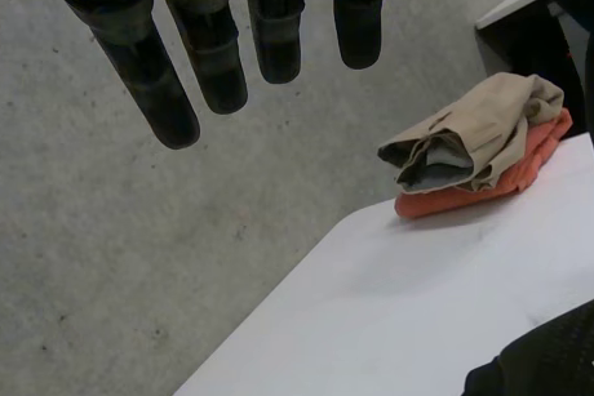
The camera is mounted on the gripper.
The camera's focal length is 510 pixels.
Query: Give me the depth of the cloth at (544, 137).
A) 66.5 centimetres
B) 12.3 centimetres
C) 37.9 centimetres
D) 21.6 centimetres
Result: A) 66.5 centimetres
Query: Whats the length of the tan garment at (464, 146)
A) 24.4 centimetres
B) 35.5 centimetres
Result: A) 24.4 centimetres
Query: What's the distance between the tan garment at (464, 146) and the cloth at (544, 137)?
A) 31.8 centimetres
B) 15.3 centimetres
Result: B) 15.3 centimetres
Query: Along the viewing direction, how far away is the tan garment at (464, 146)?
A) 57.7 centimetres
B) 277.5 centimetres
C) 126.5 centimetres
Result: A) 57.7 centimetres
